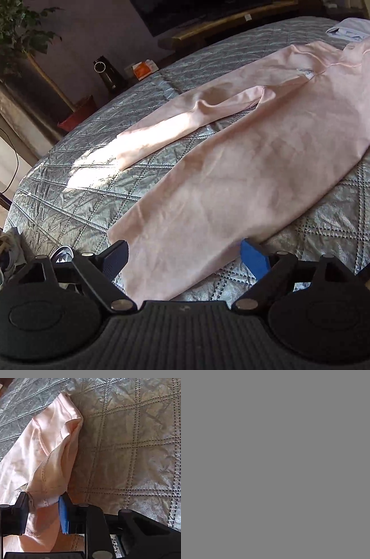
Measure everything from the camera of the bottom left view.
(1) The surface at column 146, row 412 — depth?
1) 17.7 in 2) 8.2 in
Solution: 2
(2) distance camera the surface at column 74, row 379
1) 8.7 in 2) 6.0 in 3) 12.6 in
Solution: 3
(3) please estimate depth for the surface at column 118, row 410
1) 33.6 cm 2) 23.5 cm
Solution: 2
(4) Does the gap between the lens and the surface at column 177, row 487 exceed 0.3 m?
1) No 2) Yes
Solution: 1
